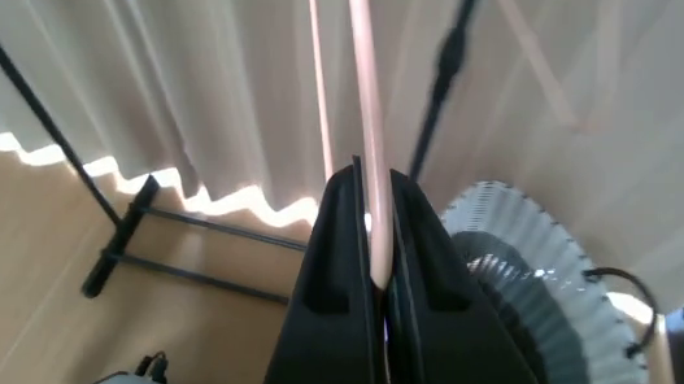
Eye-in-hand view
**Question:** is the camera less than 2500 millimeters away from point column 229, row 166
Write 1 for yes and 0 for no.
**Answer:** 1

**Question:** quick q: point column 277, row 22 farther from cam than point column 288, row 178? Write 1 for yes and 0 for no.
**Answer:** 0

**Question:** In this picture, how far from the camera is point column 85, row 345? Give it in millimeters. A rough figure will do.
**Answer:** 1001

